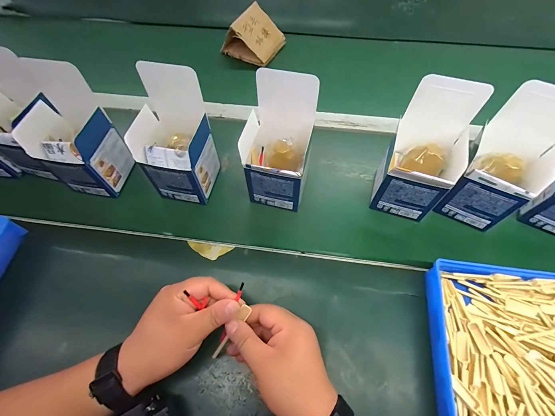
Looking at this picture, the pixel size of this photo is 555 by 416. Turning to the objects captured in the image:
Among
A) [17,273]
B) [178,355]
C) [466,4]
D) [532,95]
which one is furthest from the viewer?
[466,4]

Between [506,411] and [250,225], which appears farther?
[250,225]

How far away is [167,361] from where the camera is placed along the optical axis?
0.282 metres

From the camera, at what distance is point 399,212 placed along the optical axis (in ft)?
1.429

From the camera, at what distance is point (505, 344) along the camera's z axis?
12.88 inches

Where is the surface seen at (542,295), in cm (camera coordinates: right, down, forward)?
(33.6, 11.0, 35.5)

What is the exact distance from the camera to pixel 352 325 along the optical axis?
367 mm

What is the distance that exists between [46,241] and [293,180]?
36.1 centimetres

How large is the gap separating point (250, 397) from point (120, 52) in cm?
90.8

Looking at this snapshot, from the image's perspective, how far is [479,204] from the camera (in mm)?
394

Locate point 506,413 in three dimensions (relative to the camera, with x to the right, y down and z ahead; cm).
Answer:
(24.0, 21.5, 29.5)

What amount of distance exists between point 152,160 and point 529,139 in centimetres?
50.8

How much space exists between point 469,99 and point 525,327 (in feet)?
0.919

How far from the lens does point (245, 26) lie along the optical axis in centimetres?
60.0

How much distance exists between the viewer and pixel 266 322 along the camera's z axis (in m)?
0.298

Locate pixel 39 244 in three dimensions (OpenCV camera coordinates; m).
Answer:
(-0.336, 0.051, 0.396)

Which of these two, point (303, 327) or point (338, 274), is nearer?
point (303, 327)

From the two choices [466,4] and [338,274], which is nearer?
[338,274]

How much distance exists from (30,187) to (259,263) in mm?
429

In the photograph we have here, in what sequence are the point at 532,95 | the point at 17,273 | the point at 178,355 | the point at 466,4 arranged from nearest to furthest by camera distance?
the point at 178,355 → the point at 532,95 → the point at 17,273 → the point at 466,4

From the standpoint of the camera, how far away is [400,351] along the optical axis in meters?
0.348

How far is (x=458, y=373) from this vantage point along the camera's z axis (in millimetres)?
318

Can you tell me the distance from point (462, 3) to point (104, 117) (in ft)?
2.924
